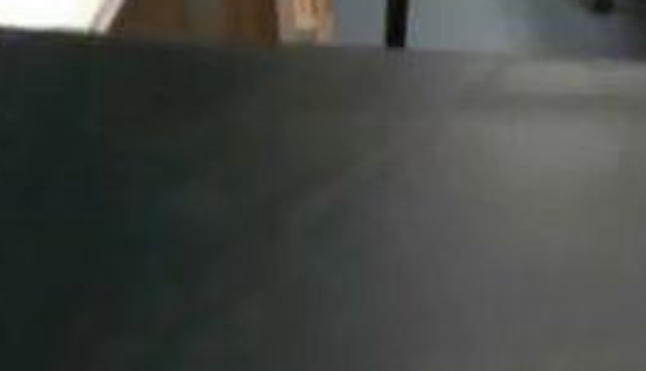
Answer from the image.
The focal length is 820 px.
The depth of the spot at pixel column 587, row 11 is 2248 mm.
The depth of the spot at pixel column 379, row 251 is 307 mm.
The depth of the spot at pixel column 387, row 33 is 1373 mm.
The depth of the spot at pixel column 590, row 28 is 2168 mm.
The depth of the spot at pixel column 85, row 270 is 301 mm.
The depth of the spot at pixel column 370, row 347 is 270 mm.
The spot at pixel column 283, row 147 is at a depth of 360 mm.
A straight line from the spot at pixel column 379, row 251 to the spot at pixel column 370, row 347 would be 47 mm long.
